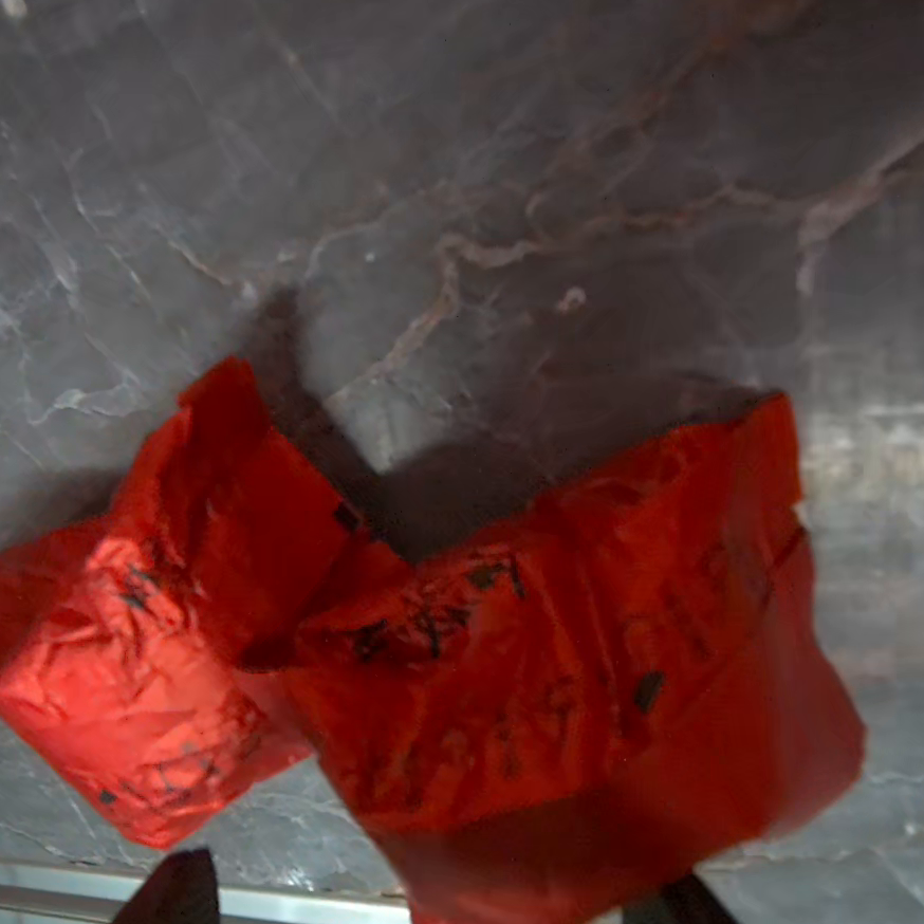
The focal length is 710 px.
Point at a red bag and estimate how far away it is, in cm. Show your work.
Pixel: (95, 631)
Opposite edges: (38, 751), (337, 494)
Apparent size = √((337 - 38)² + (751 - 494)²) = 394 px
Real size ≈ 6.2 cm
Depth = focal length · real size / apparent size = 710 · 6.2 / 394 = 11.2 cm
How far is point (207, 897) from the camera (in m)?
0.094
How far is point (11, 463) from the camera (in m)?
0.145
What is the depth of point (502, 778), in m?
0.084
